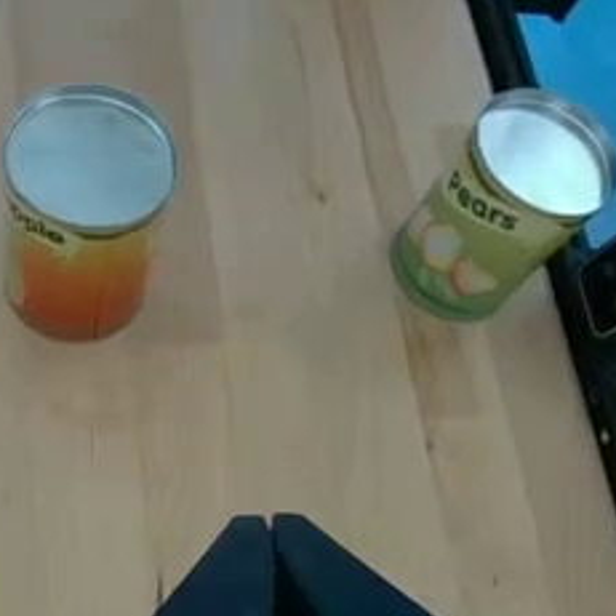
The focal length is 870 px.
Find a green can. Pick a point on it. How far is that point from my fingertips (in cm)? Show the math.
Where the fingertips would meet: at (260, 551), depth ≈ 11.0 cm
Green can: at (502, 209), depth ≈ 36.8 cm
Forward = object depth - fingertip depth = 36.8 - 11.0 = 25.8 cm
Right of the fingertips ≈ 12.8 cm
Down from the fingertips ≈ -10.1 cm
Distance = √(forward² + right² + down²) = √(25.8² + 12.8² + (-10.1)²) = 30.5 cm
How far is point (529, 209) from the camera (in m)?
0.362
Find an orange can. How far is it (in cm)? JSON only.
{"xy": [86, 150], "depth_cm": 33.3}
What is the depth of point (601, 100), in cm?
170.0
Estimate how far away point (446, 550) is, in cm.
40.0
